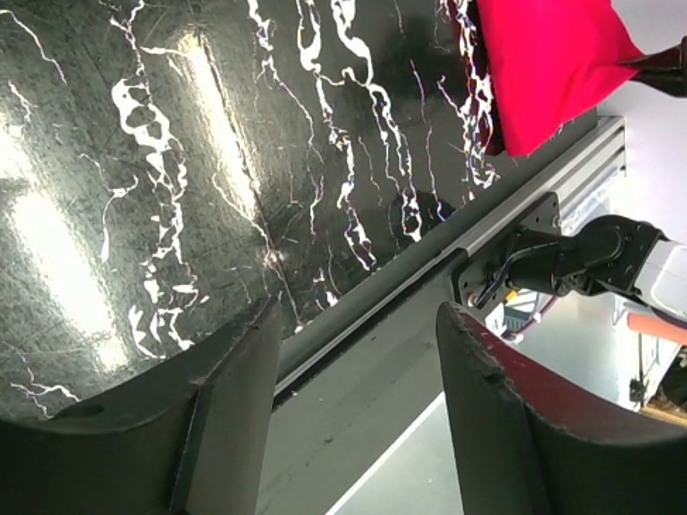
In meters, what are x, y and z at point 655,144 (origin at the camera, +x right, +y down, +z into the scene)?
(0.429, -0.155, 0.729)

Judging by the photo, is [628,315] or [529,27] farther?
[628,315]

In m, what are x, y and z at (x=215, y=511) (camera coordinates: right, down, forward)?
(-0.020, 0.040, 0.089)

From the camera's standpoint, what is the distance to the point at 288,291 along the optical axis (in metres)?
0.40

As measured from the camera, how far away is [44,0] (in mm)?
266

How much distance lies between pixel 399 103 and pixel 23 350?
1.025 ft

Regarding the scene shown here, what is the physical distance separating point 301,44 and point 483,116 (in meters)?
0.22

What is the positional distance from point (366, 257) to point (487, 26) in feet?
0.80

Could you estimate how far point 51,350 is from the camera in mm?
299

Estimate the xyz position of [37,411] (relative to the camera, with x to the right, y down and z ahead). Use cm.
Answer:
(-16.3, 8.2, 30.0)

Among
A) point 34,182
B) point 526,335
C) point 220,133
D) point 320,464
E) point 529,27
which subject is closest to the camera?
point 34,182

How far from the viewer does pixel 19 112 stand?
26.8 cm

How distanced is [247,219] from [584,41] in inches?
15.85

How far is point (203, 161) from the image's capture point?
0.34m

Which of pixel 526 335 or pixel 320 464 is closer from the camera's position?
pixel 320 464

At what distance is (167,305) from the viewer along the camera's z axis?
1.113ft

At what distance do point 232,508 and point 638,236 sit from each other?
0.47 meters

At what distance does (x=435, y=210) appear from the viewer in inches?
19.59

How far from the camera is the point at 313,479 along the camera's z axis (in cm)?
44.7

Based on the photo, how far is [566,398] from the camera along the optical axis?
0.08 meters

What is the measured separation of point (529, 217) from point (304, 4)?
1.146ft

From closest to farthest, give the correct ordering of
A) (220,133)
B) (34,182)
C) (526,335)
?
(34,182)
(220,133)
(526,335)

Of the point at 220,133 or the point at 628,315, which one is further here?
the point at 628,315
